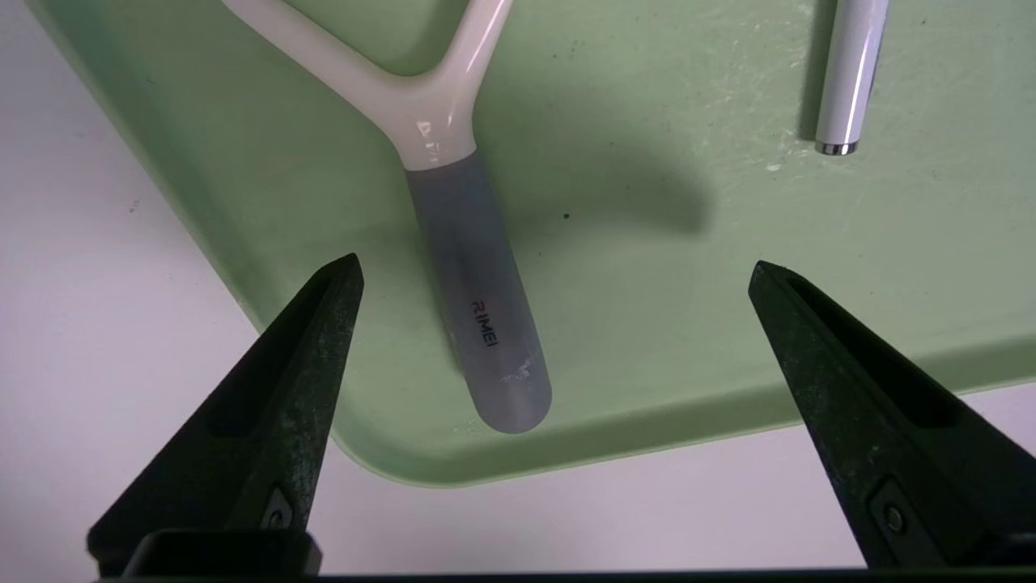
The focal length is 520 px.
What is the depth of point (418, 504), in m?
0.209
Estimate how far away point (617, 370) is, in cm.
16.7
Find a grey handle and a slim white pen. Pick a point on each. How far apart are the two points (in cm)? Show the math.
Grey handle: pixel (451, 193), depth ≈ 11.6 cm
Slim white pen: pixel (858, 29), depth ≈ 10.7 cm
Difference in the image plane ≈ 9.2 cm
Depth difference = 11.6 - 10.7 = 0.9 cm
Straight-line distance = √(difference in the image plane² + depth difference²) = √(9.2² + 0.9²) = 9.2 cm
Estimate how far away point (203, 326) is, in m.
0.157
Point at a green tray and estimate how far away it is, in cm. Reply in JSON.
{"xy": [645, 110], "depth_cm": 12.2}
